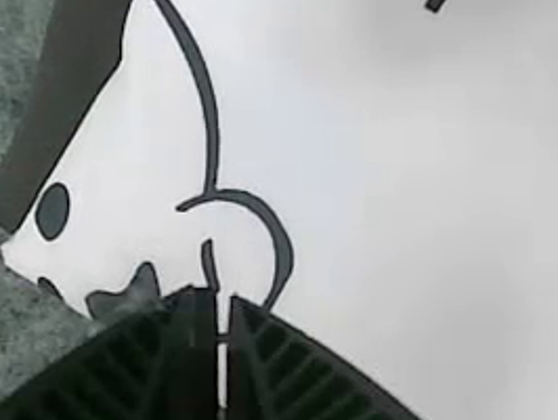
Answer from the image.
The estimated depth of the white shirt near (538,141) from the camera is 16.3 centimetres.
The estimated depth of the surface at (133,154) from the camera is 17.3 centimetres.
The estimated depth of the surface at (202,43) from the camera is 16.6 centimetres.
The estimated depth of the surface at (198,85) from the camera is 16.8 centimetres.
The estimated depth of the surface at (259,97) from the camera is 16.7 centimetres.
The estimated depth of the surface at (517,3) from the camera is 15.9 centimetres.
